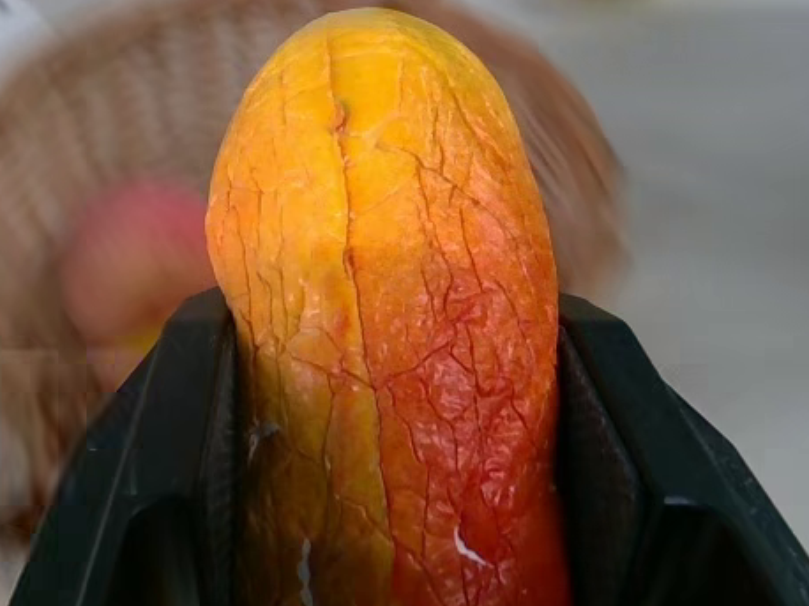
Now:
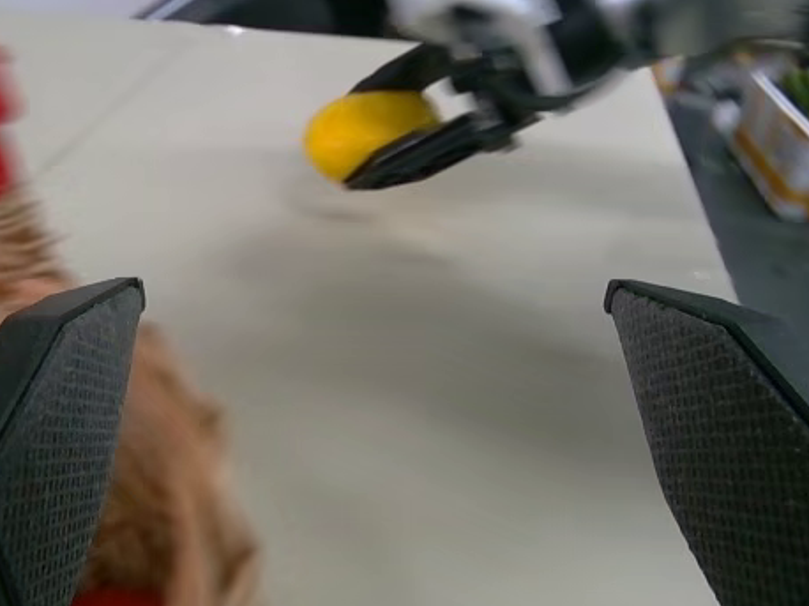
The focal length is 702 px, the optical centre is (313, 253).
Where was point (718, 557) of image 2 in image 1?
on the gripper
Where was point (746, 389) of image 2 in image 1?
on the gripper
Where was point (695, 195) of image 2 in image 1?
out of view
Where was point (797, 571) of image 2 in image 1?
on the gripper
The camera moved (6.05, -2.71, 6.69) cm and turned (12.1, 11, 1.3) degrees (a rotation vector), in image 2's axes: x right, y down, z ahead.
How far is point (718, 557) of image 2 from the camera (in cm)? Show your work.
Same point in image 1: it moves with the camera, so can't triangulate
Depth by eye ≈ 7.5 cm
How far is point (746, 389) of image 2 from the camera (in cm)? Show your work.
Same point in image 1: it moves with the camera, so can't triangulate
Depth by eye ≈ 7.1 cm
